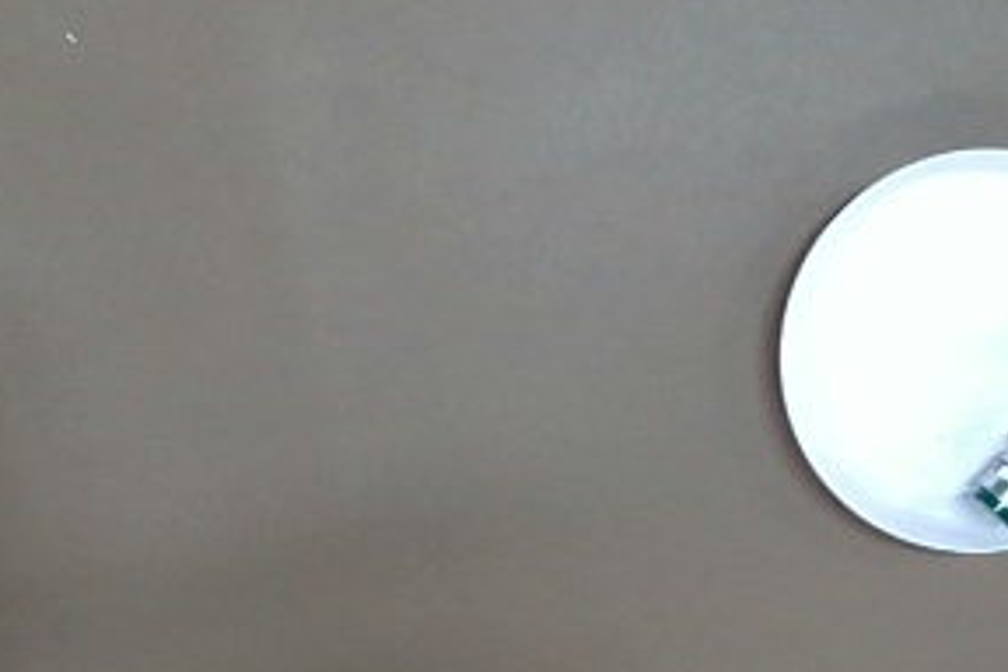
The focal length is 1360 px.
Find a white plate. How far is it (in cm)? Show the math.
Position in the image: (981, 281)
Opposite edges: (983, 152), (983, 551)
Span in pixels = 551 - 152 = 399 px
Physical span: about 18.4 cm
Distance from the camera = focal length * physical span / span in pixels = 1360 * 18.4 / 399 = 62.7 cm
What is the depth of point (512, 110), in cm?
62.5
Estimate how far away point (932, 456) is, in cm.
63.5
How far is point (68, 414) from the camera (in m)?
0.646
